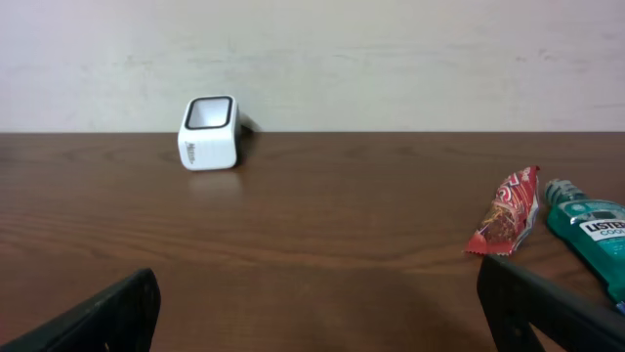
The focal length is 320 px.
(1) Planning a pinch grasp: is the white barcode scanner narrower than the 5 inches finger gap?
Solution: yep
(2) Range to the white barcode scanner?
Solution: 19.1 inches
